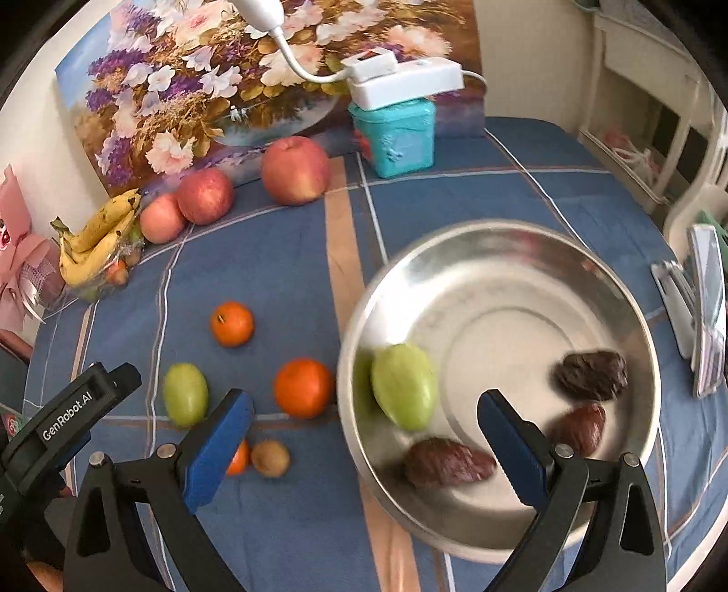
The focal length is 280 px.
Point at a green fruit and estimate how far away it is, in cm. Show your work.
Position in the image: (403, 377)
Edge pixels: (374, 394), (436, 381)
Apparent size = √((436 − 374)² + (394 − 381)²) = 63 px
True size ≈ 3.7 cm
Distance from the camera = focal length × true size ÷ apparent size = 280 × 3.7 ÷ 63 = 16.4 cm
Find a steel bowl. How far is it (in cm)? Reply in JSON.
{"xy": [496, 298], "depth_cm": 19.9}
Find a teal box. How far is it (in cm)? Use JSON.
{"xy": [395, 136], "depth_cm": 24.4}
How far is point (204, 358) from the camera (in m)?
0.215
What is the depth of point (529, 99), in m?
0.315
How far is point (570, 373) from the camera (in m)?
0.149
